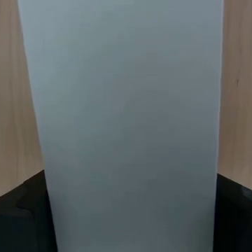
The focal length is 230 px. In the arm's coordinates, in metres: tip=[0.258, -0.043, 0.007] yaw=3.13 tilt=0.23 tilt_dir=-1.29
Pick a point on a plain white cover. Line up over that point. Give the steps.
Plain white cover: pixel (122, 126)
Where the gripper would land: (125, 165)
Offset right in the picture ~ -0.002 m
Offset up in the picture ~ 0.025 m
Picture right, in the arm's axes = (cos(yaw), sin(yaw)) = (cos(3.13), sin(3.13)) = (-1.000, 0.012)
Picture up, in the arm's axes = (-sin(yaw), cos(yaw)) = (-0.012, -1.000)
Move = offset right * picture right + offset up * picture up = -0.002 * (-1.000, 0.012) + 0.025 * (-0.012, -1.000) = (0.002, -0.025) m
New position = tip + move = (0.258, -0.043) + (0.002, -0.025) = (0.260, -0.068) m
Length of the move = sqrt(0.002**2 + (-0.025)**2) = 0.025 m
Lined up before moving (within 0.02 m)? 0.025 >= 0.02, so no
